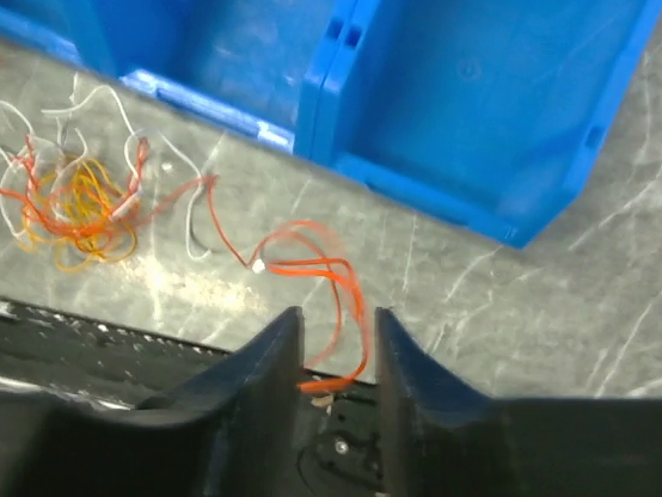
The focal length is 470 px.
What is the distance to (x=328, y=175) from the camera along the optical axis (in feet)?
1.207

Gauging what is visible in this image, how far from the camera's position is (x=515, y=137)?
35.0 cm

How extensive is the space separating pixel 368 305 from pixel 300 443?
12.6 centimetres

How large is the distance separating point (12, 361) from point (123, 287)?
0.380 ft

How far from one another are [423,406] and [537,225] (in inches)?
9.32

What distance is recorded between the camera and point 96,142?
0.383m

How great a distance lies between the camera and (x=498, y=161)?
353mm

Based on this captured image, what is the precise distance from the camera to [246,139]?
372 millimetres

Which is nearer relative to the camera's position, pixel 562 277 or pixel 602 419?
pixel 602 419

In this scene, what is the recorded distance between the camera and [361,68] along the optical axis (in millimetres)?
276

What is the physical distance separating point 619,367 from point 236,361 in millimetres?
366

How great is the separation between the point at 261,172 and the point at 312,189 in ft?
0.139

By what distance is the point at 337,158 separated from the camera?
310mm

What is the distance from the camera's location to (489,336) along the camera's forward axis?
1.196 ft

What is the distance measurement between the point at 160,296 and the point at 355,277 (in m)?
0.159

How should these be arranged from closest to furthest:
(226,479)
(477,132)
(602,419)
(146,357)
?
(602,419) < (226,479) < (477,132) < (146,357)

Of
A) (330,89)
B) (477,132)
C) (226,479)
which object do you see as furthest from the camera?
(477,132)

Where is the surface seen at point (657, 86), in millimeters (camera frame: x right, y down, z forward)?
(247, -123, 342)

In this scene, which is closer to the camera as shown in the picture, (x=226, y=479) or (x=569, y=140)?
(x=226, y=479)

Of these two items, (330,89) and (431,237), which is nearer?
(330,89)

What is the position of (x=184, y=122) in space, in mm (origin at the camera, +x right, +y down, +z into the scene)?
(-115, -99, 375)

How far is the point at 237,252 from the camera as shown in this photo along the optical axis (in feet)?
1.241

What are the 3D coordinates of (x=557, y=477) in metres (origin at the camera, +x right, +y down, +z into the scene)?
(0.015, 0.015, 0.029)
